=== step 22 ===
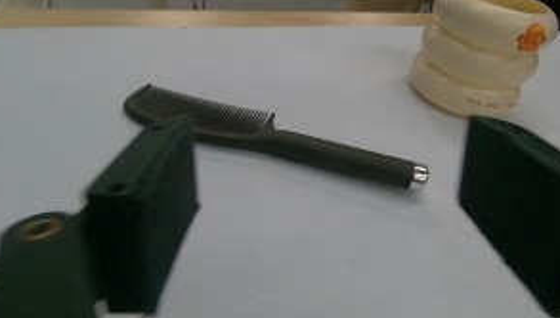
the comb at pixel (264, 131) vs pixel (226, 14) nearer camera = the comb at pixel (264, 131)
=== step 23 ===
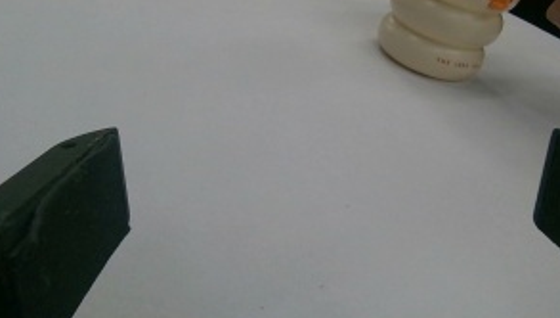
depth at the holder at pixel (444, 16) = 33.7 cm
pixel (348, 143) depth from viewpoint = 26.1 cm
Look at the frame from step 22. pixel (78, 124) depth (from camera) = 28.3 cm
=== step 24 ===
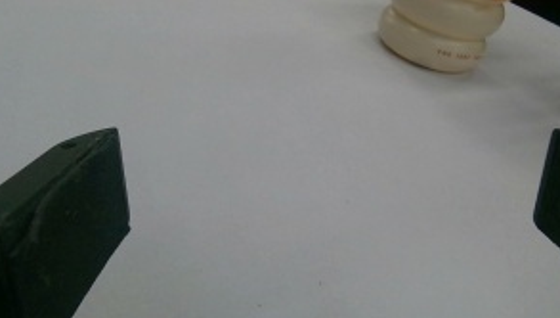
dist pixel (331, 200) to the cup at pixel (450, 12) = 21.8 cm
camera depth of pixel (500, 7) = 33.4 cm
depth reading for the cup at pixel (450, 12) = 33.2 cm
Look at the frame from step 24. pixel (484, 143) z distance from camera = 29.1 cm
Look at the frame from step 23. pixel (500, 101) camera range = 37.3 cm
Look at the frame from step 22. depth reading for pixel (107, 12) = 47.6 cm
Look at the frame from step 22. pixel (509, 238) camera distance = 8.8 cm
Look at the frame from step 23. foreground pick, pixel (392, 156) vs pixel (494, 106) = pixel (392, 156)
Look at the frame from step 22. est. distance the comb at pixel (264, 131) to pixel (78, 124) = 12.6 cm
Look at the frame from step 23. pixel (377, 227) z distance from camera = 20.9 cm
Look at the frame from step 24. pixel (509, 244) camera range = 21.5 cm
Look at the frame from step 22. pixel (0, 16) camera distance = 42.8 cm
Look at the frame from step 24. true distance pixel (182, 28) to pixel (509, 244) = 27.0 cm
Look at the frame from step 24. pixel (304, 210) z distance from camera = 20.2 cm
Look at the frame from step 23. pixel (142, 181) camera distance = 19.6 cm
